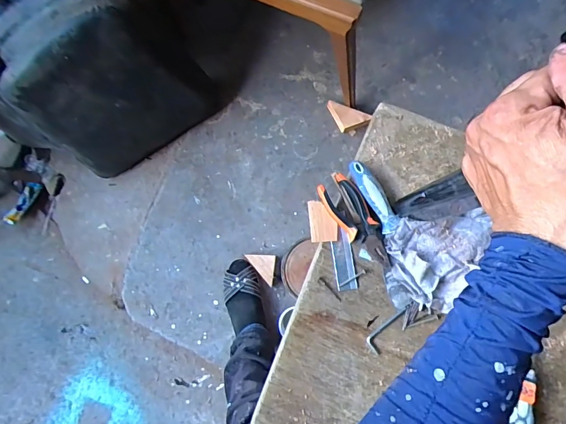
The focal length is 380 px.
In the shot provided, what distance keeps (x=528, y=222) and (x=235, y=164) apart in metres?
0.97

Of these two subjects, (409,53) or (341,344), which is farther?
(409,53)

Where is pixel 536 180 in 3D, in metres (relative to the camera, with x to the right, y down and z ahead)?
(0.141, -0.018, 0.211)

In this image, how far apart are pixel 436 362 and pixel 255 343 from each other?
70.1cm

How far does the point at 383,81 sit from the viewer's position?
1159mm

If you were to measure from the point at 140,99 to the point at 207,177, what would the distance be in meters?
0.28

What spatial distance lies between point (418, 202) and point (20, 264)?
1.42 meters

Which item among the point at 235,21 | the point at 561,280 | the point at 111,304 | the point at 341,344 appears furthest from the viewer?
the point at 111,304

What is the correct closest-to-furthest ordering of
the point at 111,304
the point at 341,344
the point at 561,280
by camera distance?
the point at 561,280
the point at 341,344
the point at 111,304

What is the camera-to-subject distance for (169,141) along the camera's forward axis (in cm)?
117.1

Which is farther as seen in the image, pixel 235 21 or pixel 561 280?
pixel 235 21

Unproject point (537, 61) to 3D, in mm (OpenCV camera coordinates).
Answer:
(780, -460, 1160)

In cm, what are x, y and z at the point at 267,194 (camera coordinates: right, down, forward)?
(-4.7, -5.2, 111.1)

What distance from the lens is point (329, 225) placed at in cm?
59.2

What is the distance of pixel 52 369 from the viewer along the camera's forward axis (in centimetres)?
126.2

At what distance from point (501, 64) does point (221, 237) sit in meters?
1.00

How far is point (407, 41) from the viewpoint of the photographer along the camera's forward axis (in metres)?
1.19

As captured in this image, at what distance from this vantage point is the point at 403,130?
615 millimetres

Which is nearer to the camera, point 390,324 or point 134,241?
point 390,324

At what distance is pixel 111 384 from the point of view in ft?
3.97

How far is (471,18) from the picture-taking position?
1.19 m

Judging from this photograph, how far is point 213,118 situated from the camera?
45.35 inches

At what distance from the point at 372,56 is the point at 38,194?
47.49 inches
